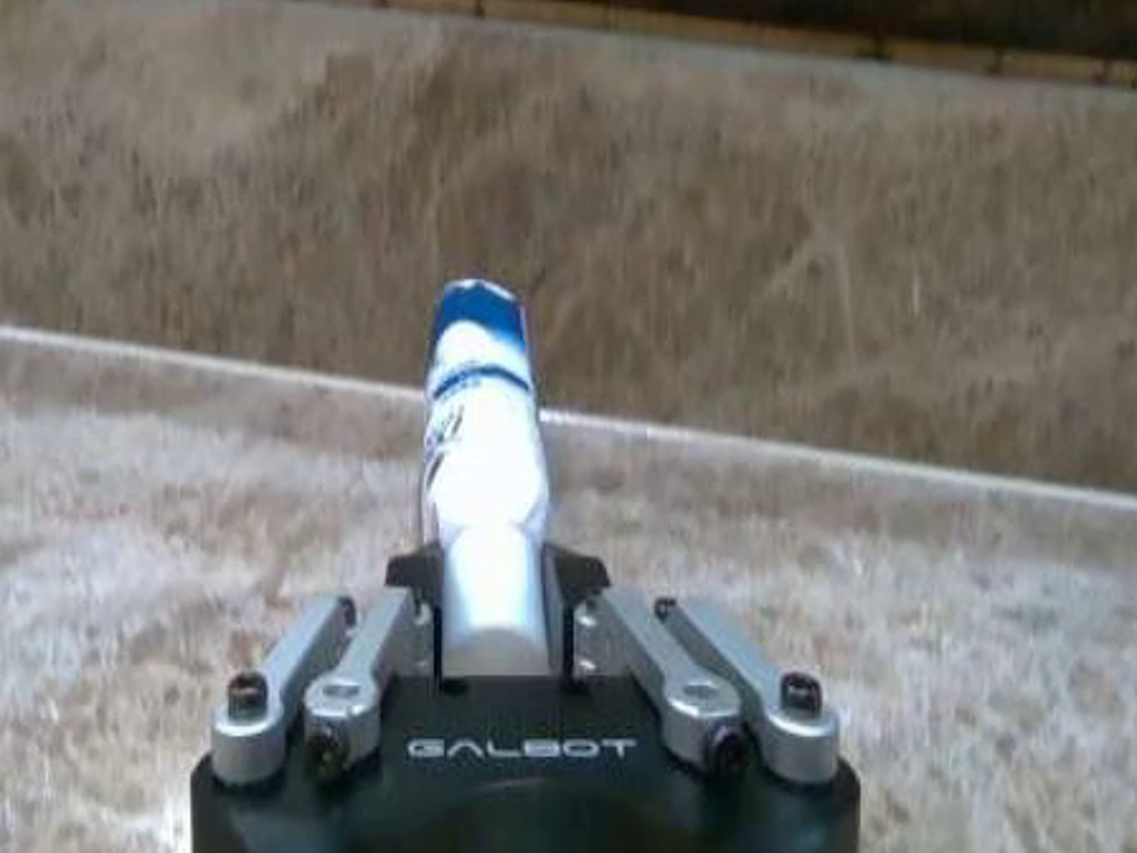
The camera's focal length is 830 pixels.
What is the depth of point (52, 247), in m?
0.38
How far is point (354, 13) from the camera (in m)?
0.34
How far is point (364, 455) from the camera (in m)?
0.32
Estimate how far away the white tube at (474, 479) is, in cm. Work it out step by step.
Physical size ≈ 3.6 cm
Endpoints: (422, 479), (549, 479)
Apparent size = 549 - 422 = 127 px
Depth = focal length × physical size / apparent size = 830 × 3.6 / 127 = 23.5 cm
